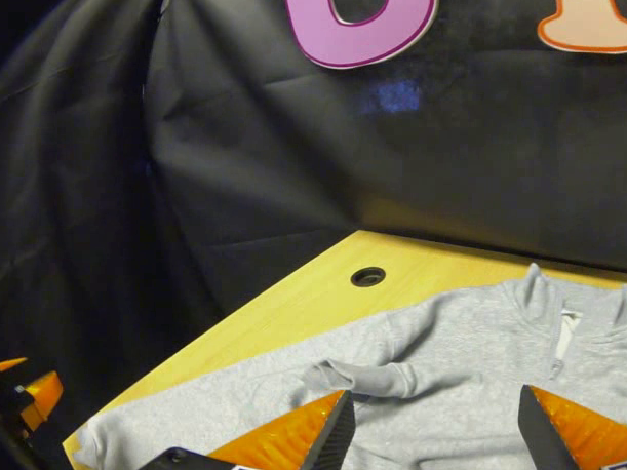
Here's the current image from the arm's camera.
| the light grey zip-neck sweatshirt @ <476, 374> camera range | 26.0 centimetres |
| the spot at <306, 78> camera range | 48.6 centimetres |
| the spot at <620, 192> camera range | 26.1 centimetres |
| the spot at <358, 222> camera range | 62.3 centimetres |
| the spot at <601, 457> camera range | 4.6 centimetres |
| the spot at <193, 399> camera range | 33.7 centimetres |
| the spot at <361, 392> distance to camera | 24.1 centimetres |
